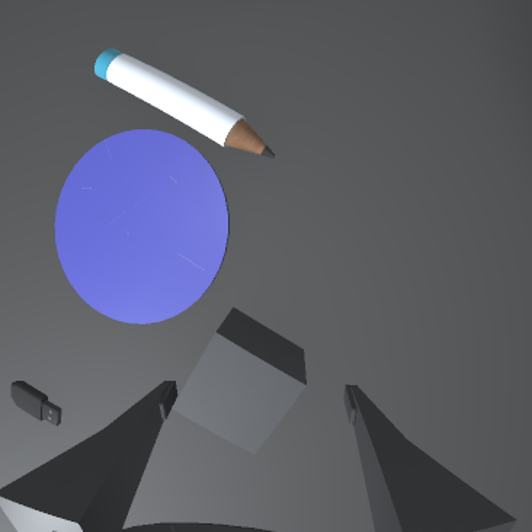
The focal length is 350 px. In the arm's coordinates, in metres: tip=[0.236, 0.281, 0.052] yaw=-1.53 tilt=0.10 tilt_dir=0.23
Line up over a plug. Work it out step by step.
Plug: pixel (35, 403)
Spot straight below the gripper: (264, 366)
Gap right in the image ≈ -0.136 m
Gap up in the image ≈ -0.030 m
Image right, in the arm's axes = (cos(yaw), sin(yaw)) = (cos(-1.53), sin(-1.53)) = (0.041, -0.999)
Image up, in the arm's axes = (-sin(yaw), cos(yaw)) = (0.999, 0.041)
Move = gap right × image right + gap up × image up = -0.136 × (0.041, -0.999) + (-0.030) × (0.999, 0.041) = (-0.036, 0.135) m
New position = tip + move = (0.236, 0.281) + (-0.036, 0.135) = (0.200, 0.416) m
Length of the move = √((-0.036)² + 0.135²) = 0.140 m
Already lined up (within 0.02 m)? 0.140 ≥ 0.02, so no
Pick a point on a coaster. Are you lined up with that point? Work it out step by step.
Coaster: pixel (141, 226)
Spot straight below the gripper: (264, 366)
Gap right in the image ≈ -0.054 m
Gap up in the image ≈ 0.066 m
Image right, in the arm's axes = (cos(yaw), sin(yaw)) = (cos(-1.53), sin(-1.53)) = (0.041, -0.999)
Image up, in the arm's axes = (-sin(yaw), cos(yaw)) = (0.999, 0.041)
Move = gap right × image right + gap up × image up = -0.054 × (0.041, -0.999) + 0.066 × (0.999, 0.041) = (0.064, 0.057) m
New position = tip + move = (0.236, 0.281) + (0.064, 0.057) = (0.300, 0.338) m
Length of the move = √(0.064² + 0.057²) = 0.086 m
Lined up (within 0.02 m)? 0.086 ≥ 0.02, so no
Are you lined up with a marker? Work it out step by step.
Marker: pixel (179, 101)
Spot straight below the gripper: (264, 366)
Gap right in the image ≈ -0.034 m
Gap up in the image ≈ 0.118 m
Image right, in the arm's axes = (cos(yaw), sin(yaw)) = (cos(-1.53), sin(-1.53)) = (0.041, -0.999)
Image up, in the arm's axes = (-sin(yaw), cos(yaw)) = (0.999, 0.041)
Move = gap right × image right + gap up × image up = -0.034 × (0.041, -0.999) + 0.118 × (0.999, 0.041) = (0.116, 0.039) m
New position = tip + move = (0.236, 0.281) + (0.116, 0.039) = (0.352, 0.320) m
Length of the move = √(0.116² + 0.039²) = 0.122 m
Lined up (within 0.02 m)? 0.122 ≥ 0.02, so no
